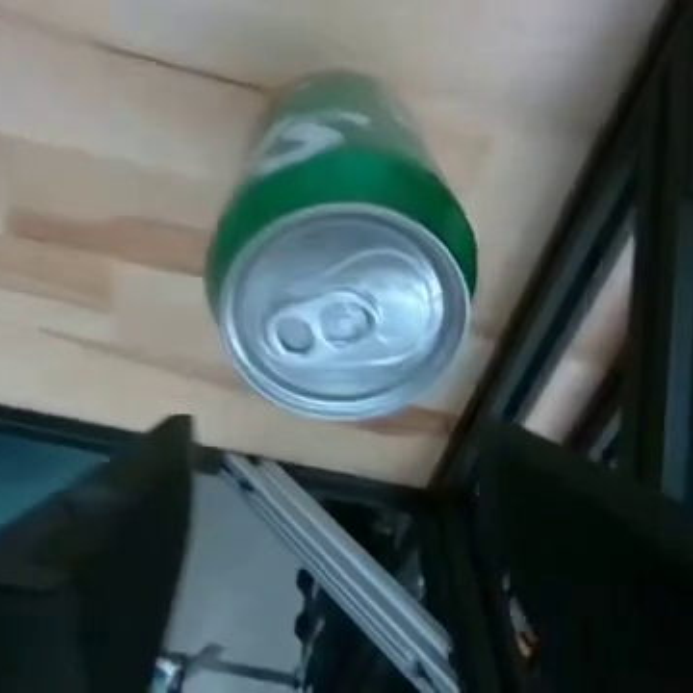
Which is nearer the gripper: the green Sprite can, or the black frame rail?
1. the black frame rail 2. the green Sprite can
Answer:
2. the green Sprite can
